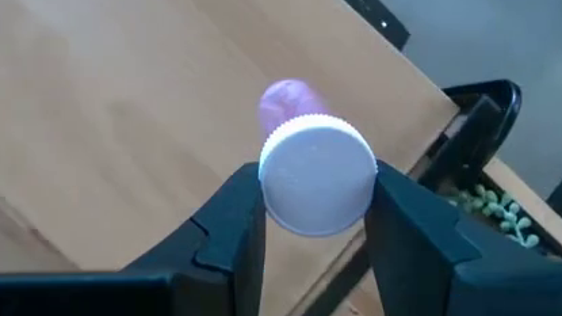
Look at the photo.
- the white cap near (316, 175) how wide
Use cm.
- about 2.6 centimetres
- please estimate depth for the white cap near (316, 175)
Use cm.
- about 9.6 centimetres
